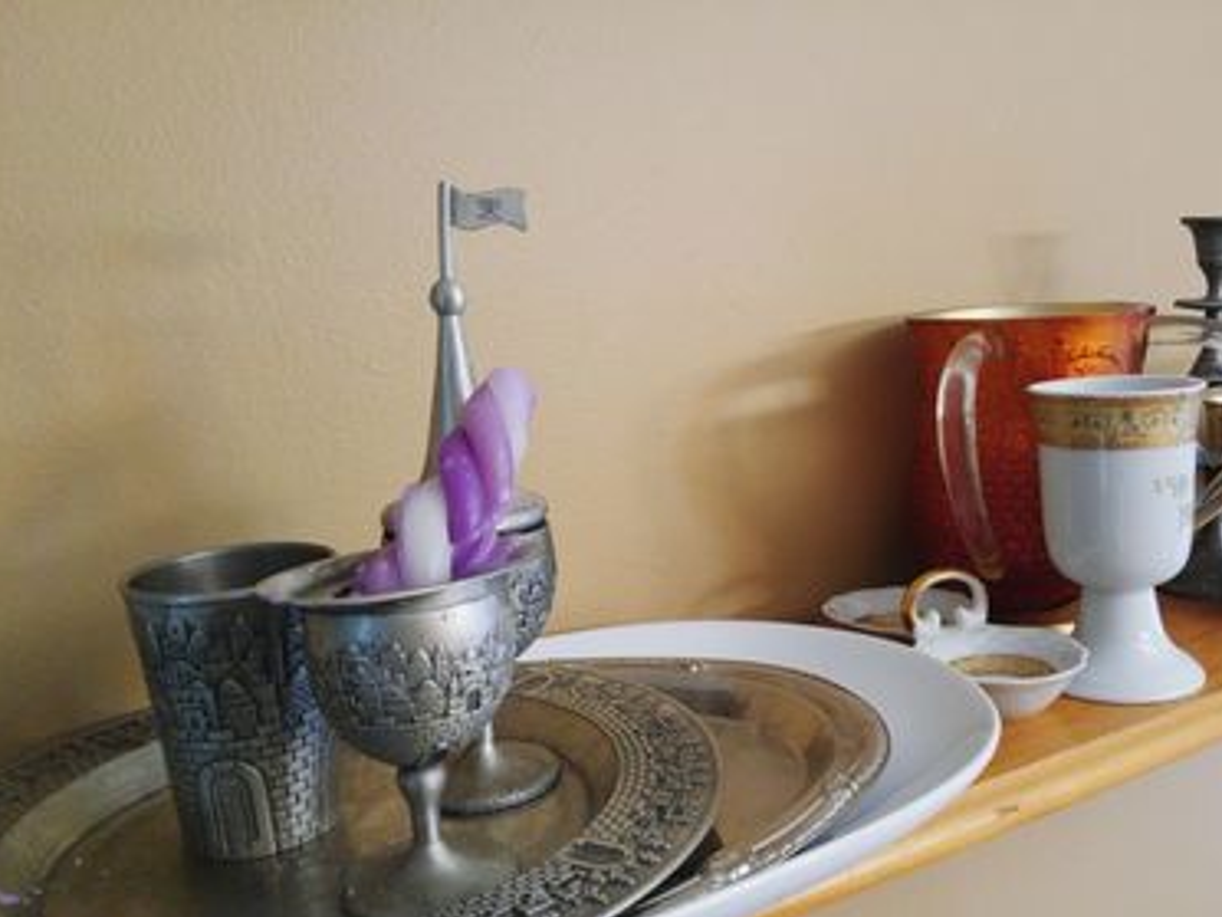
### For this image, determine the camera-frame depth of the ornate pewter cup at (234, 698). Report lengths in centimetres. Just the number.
45

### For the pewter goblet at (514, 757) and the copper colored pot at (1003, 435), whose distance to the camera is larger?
copper colored pot

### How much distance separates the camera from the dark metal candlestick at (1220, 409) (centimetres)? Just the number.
71

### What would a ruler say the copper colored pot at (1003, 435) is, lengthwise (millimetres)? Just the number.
145

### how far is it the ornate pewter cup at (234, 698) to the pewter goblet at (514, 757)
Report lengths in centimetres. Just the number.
10

